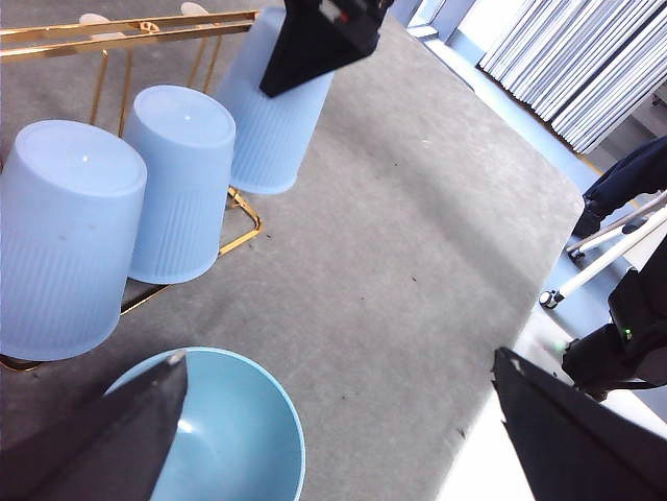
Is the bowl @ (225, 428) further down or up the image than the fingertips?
down

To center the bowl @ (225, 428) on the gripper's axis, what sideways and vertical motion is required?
77 millimetres to the left, 148 millimetres down

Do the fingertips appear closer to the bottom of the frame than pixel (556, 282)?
yep

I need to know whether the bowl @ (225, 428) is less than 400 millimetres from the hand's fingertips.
yep

